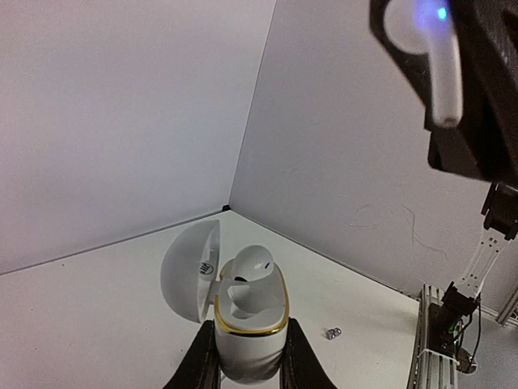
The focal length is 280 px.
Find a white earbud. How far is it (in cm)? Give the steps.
Position in the image: (252, 265)
Edges: (233, 263), (273, 263)
Span in pixels = 273 - 233 = 40 px
Real span ≈ 1.2 cm
Distance = focal length × real span / span in pixels = 280 × 1.2 / 40 = 8.4 cm
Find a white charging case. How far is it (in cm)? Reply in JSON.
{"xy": [251, 309], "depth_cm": 6.9}
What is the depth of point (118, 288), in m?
0.481
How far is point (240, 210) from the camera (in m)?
1.021
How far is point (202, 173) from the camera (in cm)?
85.2
